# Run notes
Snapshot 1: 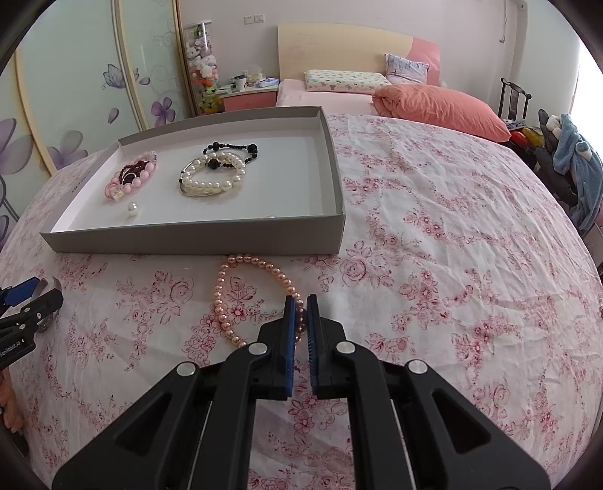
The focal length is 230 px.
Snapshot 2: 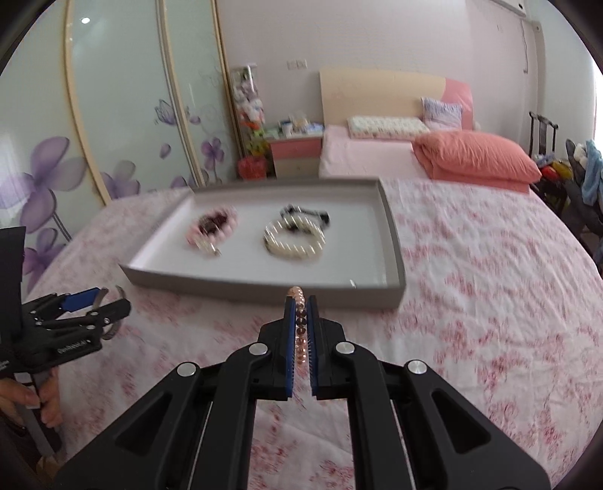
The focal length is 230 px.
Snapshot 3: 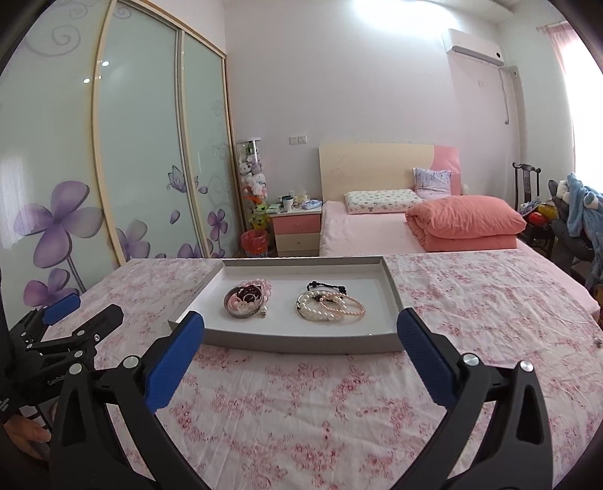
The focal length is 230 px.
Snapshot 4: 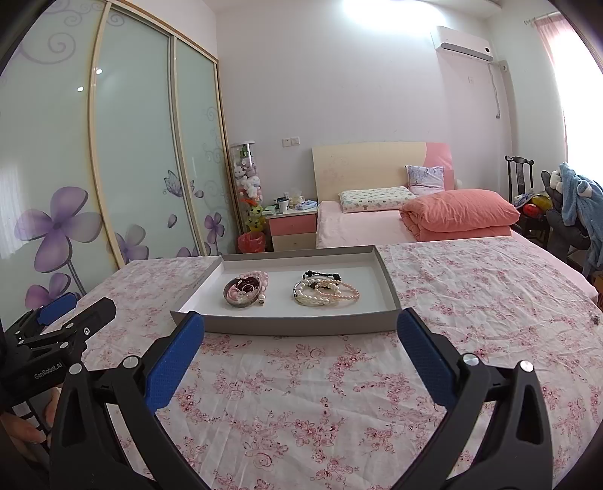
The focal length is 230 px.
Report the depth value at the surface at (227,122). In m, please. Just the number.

2.149

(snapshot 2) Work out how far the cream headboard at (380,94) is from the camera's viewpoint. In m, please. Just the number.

1.667

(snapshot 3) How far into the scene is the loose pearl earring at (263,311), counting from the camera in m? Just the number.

0.348

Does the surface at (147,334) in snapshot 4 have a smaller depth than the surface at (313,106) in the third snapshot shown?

yes

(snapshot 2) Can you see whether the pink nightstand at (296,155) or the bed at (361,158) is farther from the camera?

pink nightstand

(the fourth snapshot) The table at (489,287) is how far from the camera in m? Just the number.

0.292

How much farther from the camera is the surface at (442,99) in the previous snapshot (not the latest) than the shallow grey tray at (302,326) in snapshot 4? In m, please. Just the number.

1.484

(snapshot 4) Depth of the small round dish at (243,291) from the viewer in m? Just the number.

0.389

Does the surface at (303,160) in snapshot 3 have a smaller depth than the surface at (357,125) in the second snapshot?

no

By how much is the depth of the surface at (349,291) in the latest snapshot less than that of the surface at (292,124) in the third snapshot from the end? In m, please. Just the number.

1.517

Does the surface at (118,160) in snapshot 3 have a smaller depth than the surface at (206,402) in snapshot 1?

no

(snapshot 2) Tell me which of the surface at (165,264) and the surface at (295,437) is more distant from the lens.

surface at (165,264)

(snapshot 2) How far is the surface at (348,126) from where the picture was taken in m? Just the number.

1.692

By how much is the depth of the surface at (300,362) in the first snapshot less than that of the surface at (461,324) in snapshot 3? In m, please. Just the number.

0.151

